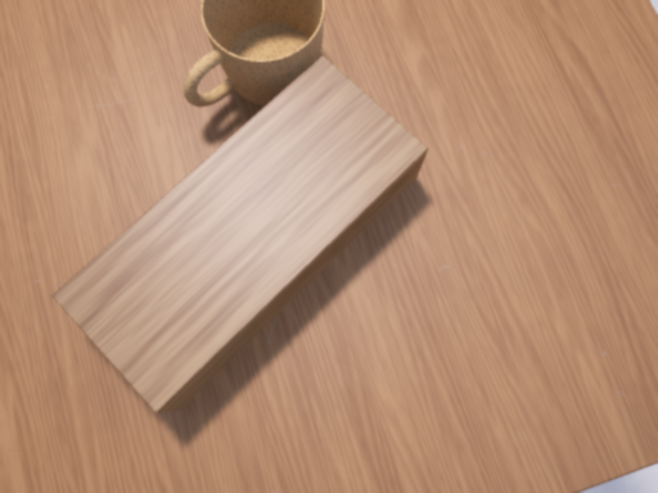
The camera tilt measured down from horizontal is 76 degrees.
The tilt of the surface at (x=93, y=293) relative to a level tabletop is 0 degrees.
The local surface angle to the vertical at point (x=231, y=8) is 5 degrees.
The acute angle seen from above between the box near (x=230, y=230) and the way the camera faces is 46 degrees.
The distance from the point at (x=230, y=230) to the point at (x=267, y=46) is 183 millimetres.
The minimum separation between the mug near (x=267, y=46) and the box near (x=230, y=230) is 6 millimetres.
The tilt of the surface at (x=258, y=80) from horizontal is 86 degrees.
